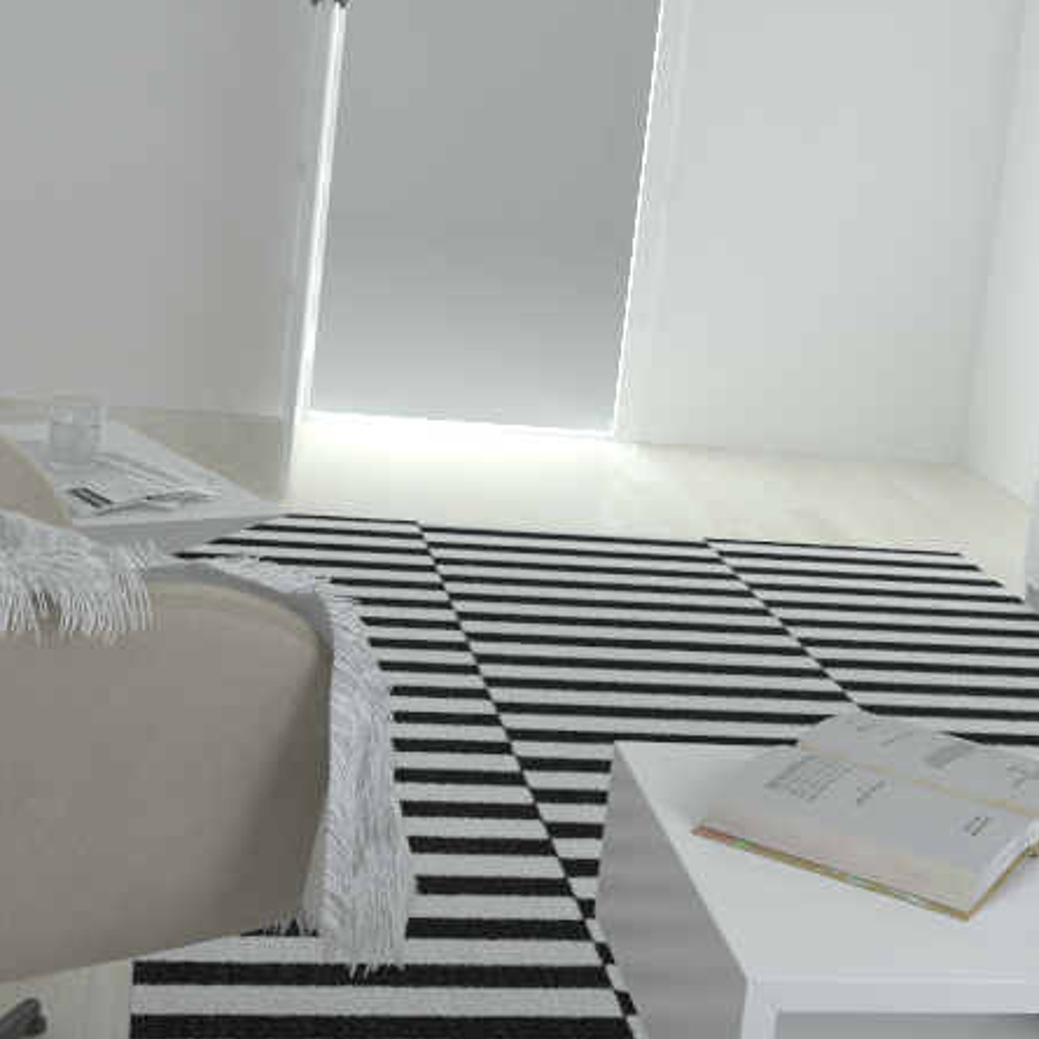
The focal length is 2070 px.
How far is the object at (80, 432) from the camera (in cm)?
250.3
